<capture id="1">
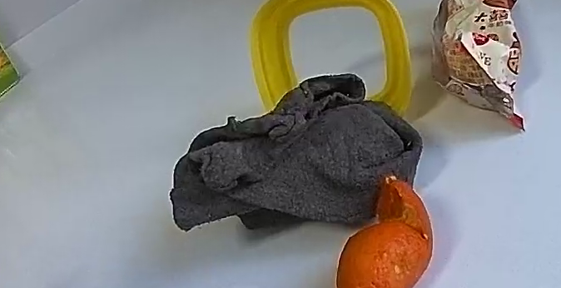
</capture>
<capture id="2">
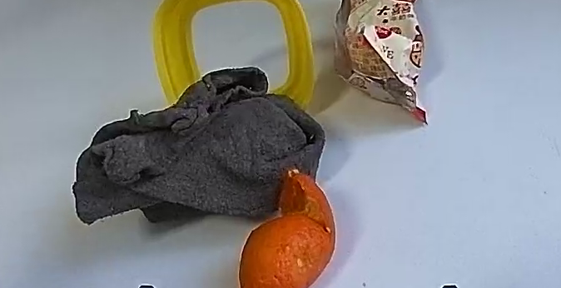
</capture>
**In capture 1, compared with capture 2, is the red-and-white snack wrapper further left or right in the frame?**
right

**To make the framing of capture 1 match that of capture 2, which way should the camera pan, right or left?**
right

